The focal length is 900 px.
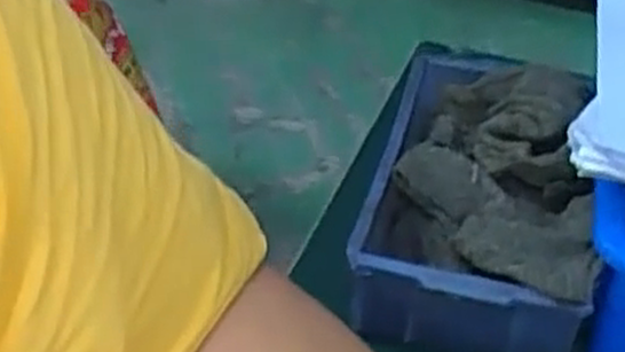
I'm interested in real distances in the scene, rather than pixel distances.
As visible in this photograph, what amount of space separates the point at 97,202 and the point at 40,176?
0.03 m

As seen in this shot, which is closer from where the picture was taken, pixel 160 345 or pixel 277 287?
pixel 160 345

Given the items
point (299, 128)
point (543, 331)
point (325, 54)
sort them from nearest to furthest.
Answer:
point (543, 331) < point (299, 128) < point (325, 54)

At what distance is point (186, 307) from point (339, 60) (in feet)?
5.61

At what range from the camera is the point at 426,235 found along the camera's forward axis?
0.39 metres

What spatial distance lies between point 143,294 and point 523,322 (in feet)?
0.54

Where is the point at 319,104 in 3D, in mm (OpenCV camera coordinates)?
(15, -145, 1838)

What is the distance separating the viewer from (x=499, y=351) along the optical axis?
14.16 inches

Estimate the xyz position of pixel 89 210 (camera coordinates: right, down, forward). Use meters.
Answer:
(-0.050, 0.008, 0.204)

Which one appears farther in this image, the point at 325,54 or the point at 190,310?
the point at 325,54

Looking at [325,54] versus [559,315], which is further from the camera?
[325,54]

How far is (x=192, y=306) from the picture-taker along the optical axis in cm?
26.2

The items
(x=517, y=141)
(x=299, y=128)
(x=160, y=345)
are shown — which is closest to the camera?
(x=160, y=345)

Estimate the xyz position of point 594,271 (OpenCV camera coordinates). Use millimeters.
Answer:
(100, 33, 314)

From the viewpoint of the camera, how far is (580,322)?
337 mm

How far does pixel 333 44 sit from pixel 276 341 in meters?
1.68

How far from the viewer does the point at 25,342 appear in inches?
7.35

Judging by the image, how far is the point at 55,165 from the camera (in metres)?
0.19

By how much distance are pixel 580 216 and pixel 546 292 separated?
0.04 meters

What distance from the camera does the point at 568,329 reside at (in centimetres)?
33.9

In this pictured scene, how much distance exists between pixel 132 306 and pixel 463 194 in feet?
0.62

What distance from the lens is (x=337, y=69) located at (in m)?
1.92

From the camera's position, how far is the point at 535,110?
15.54 inches
